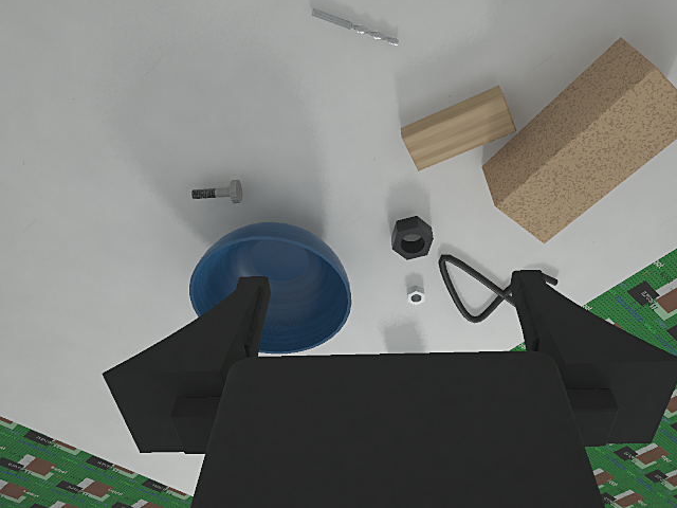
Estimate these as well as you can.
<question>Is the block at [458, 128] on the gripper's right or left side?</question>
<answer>Right.</answer>
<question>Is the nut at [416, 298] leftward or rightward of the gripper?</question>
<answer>Right.</answer>
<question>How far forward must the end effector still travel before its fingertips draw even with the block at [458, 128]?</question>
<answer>9.9 in.</answer>
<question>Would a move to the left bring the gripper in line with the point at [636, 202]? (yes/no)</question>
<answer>No.</answer>
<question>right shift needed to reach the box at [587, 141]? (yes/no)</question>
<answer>Yes.</answer>
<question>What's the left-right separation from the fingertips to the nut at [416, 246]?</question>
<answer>1.2 in right.</answer>
